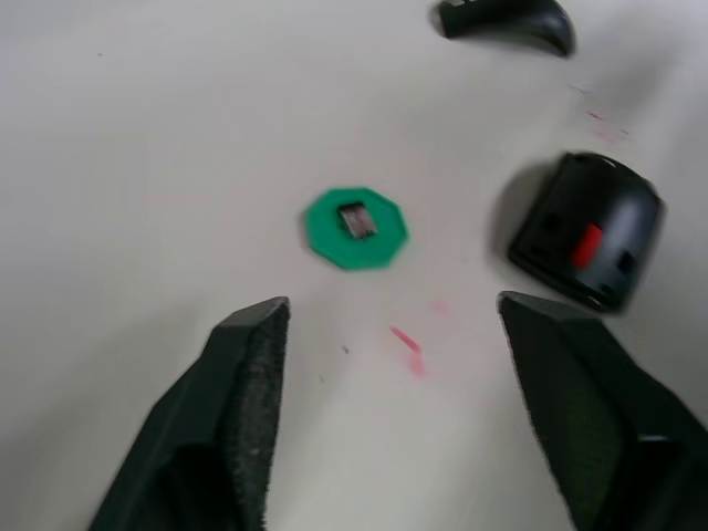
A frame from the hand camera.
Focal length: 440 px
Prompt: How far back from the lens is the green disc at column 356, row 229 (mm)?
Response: Maybe 190 millimetres.

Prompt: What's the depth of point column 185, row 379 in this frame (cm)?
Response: Estimated at 6.4 centimetres.

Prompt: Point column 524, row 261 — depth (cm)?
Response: About 19.2 centimetres from the camera.

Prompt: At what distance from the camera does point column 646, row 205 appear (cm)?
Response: It's roughly 20.7 centimetres from the lens.

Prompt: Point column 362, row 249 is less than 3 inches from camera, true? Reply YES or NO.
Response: NO

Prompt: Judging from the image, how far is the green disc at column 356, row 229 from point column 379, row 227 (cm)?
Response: They're about 1.2 centimetres apart.

